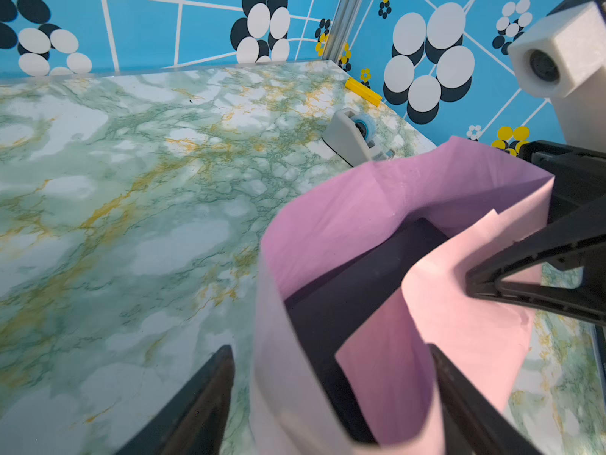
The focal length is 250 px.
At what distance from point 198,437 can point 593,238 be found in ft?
0.542

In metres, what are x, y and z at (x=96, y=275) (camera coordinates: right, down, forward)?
(-0.157, 0.033, 0.210)

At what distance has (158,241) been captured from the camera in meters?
0.239

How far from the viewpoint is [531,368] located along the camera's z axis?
291 mm

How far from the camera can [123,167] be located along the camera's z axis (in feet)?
0.887

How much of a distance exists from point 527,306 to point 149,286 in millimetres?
253

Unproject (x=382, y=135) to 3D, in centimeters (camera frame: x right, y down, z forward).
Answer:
(16.7, -18.0, 50.9)

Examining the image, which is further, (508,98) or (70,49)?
(508,98)

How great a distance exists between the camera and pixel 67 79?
12.30 inches

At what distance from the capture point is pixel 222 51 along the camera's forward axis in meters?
0.471

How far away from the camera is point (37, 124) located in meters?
0.267

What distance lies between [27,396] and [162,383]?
0.067m

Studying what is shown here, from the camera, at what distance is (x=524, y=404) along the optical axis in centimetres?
26.2

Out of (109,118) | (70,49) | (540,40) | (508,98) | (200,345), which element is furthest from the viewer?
(508,98)

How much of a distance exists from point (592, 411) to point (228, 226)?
0.463 meters

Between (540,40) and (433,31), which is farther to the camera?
(433,31)

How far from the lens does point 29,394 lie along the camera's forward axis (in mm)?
167

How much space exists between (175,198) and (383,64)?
0.606m

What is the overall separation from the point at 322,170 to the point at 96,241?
264 mm

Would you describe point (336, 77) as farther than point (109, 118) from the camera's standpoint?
Yes

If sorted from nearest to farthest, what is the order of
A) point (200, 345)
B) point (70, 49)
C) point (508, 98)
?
point (200, 345) → point (70, 49) → point (508, 98)

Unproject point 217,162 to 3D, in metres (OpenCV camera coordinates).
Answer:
(-0.102, -0.076, 0.317)

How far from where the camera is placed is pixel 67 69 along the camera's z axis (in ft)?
1.109
